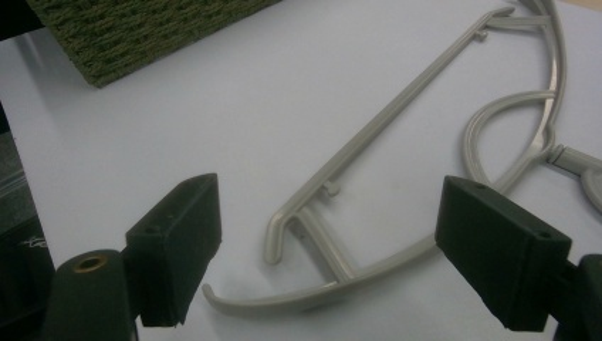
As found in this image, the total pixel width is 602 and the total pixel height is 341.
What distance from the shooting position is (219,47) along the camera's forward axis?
12.72 inches

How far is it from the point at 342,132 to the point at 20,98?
1.027 ft

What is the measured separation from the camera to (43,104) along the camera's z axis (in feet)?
0.951

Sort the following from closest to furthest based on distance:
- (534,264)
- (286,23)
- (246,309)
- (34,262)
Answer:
(534,264)
(246,309)
(34,262)
(286,23)

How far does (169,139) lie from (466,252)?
22.6 centimetres

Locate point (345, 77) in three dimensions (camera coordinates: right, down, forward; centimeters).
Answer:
(4.0, -8.3, 27.5)

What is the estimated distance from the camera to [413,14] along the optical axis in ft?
1.081

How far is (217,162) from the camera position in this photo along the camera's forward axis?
22.8 cm

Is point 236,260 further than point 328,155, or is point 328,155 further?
point 328,155

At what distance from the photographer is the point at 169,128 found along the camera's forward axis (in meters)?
0.255

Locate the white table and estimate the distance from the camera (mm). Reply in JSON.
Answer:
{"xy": [215, 107], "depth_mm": 266}

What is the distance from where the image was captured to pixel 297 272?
0.173 metres

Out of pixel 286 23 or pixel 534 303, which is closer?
pixel 534 303

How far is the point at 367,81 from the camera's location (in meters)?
0.269

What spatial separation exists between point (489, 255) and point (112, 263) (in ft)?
0.285

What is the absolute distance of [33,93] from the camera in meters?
0.303

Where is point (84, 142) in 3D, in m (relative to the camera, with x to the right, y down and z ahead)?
(-0.179, -0.023, 0.253)

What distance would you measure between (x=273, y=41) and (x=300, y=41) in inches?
1.13
